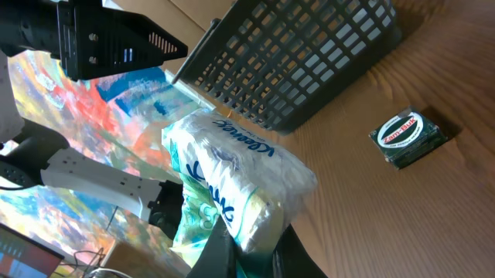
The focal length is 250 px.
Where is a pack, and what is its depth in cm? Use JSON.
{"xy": [233, 177], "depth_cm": 6.7}
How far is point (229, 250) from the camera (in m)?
0.065
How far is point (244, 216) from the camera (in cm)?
6.3
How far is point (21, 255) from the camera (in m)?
1.262
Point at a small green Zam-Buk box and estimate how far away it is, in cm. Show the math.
Pixel: (407, 137)
Endpoints: (394, 116), (422, 156)
Apparent size = sqrt((422 - 394)**2 + (156 - 116)**2) = 49 px
Actual size ~ 6.2 cm
Depth = focal length * actual size / apparent size = 250 * 6.2 / 49 = 31.6 cm
